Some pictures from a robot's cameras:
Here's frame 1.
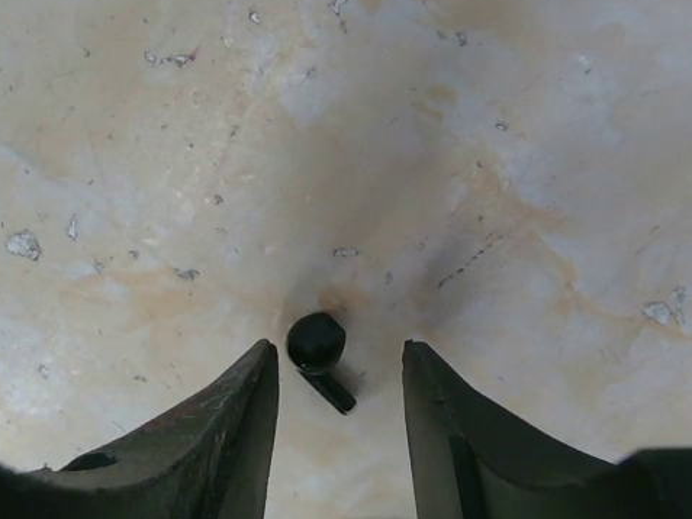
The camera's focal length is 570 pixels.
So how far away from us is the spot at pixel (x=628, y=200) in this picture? 140 mm.
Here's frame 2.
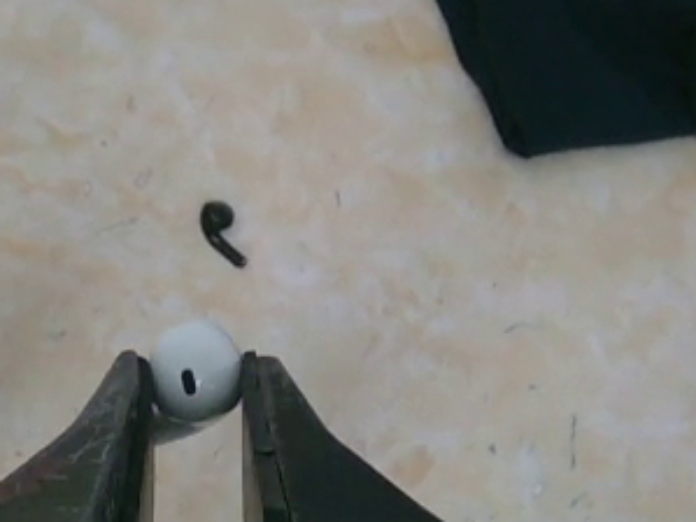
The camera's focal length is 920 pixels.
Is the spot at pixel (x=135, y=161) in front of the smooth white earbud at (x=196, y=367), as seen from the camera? No.
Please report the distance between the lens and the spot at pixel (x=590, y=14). 452 mm.
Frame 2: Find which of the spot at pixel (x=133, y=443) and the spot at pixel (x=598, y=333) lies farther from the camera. The spot at pixel (x=598, y=333).
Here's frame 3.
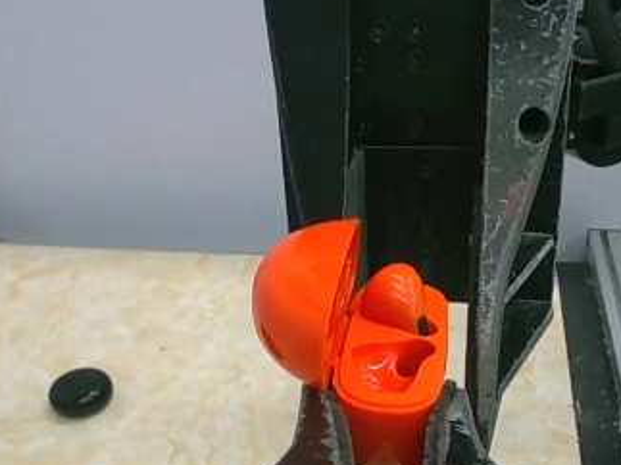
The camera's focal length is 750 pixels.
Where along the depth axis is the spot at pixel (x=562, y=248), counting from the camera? 820 mm.
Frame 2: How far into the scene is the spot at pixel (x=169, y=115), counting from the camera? 421 mm.
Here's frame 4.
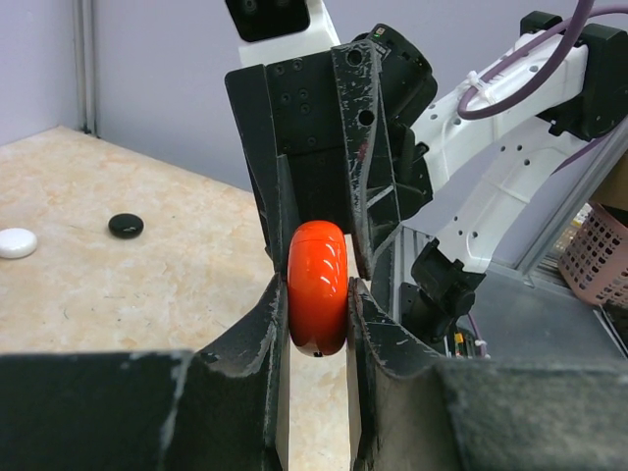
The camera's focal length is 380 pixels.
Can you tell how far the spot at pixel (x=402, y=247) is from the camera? 790 mm.
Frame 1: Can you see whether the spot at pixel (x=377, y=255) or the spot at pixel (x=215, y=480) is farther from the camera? The spot at pixel (x=377, y=255).
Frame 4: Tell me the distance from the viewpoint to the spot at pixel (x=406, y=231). 854 mm.
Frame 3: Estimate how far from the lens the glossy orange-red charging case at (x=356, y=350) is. 141 mm.
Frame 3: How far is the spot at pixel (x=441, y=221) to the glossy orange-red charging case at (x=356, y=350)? 86 mm.
